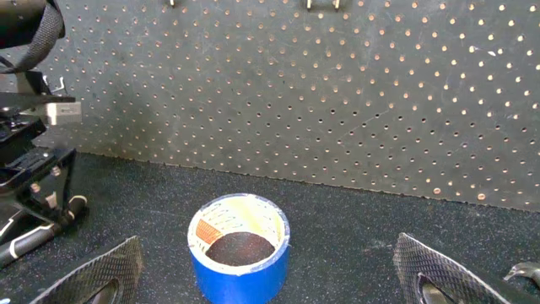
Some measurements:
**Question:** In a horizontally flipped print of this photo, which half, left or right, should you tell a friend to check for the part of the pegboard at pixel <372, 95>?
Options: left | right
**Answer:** left

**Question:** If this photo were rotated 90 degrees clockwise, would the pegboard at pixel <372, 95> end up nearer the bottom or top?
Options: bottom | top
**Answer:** bottom

